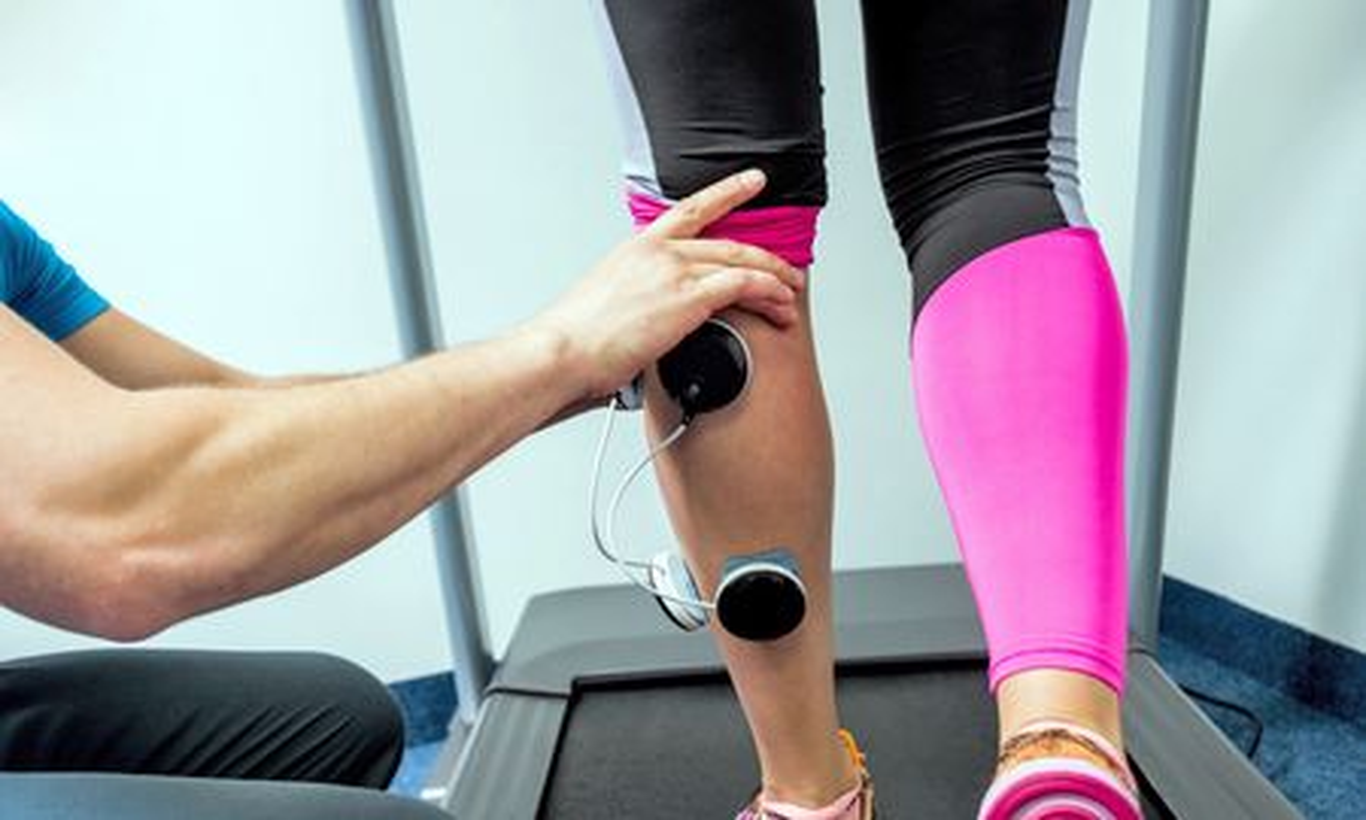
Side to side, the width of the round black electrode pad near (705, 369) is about 0.07 m.
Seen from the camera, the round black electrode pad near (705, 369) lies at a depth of 1.34 m.
